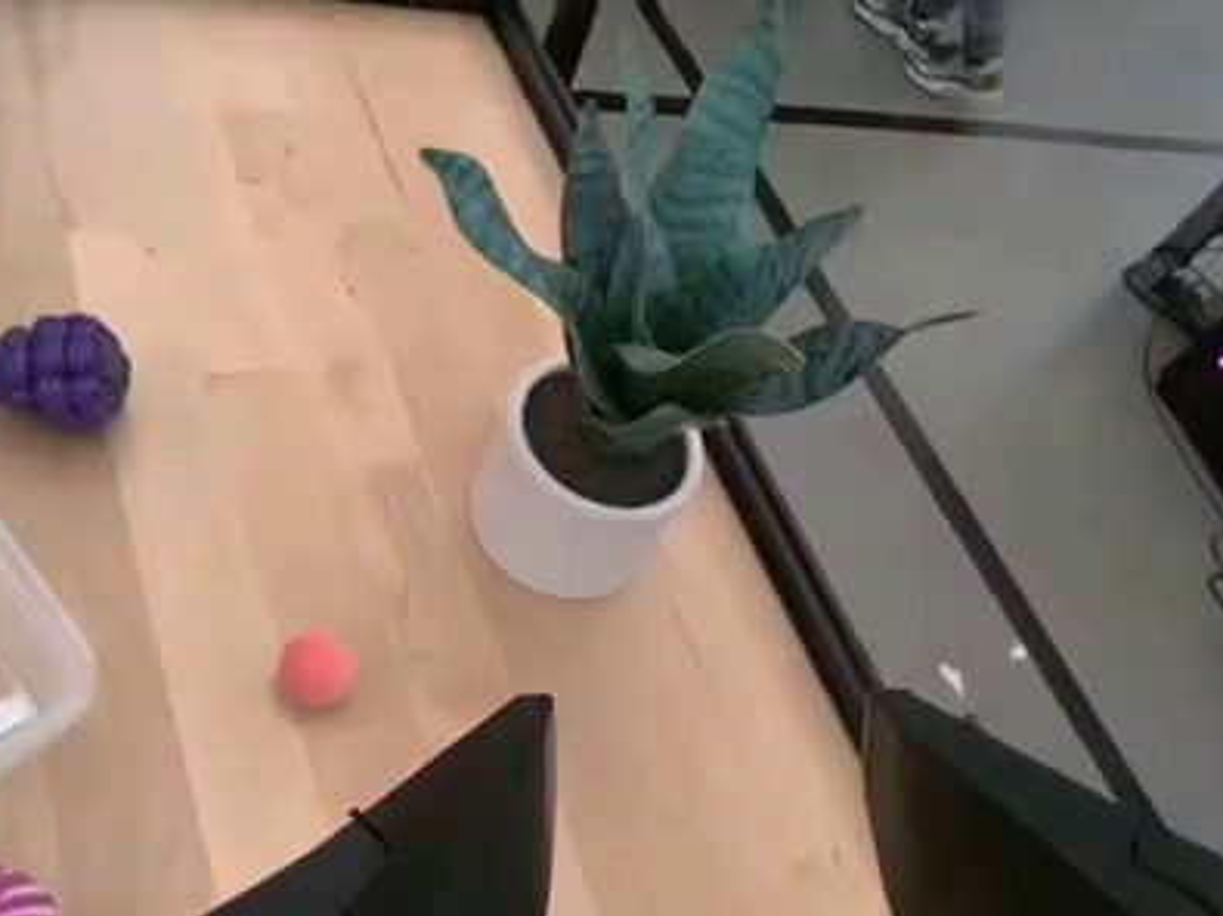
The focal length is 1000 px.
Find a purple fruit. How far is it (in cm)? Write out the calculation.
Location: (54, 369)
Edges: (31, 414), (69, 315)
Apparent span = sqrt((69 - 31)**2 + (414 - 315)**2) = 106 px
Actual span ~ 4.4 cm
Depth = focal length * actual span / apparent span = 1000 * 4.4 / 106 = 41.5 cm
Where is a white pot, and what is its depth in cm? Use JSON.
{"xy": [568, 543], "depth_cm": 45.0}
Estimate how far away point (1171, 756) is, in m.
1.778
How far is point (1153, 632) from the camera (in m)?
1.936
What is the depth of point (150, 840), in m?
0.370
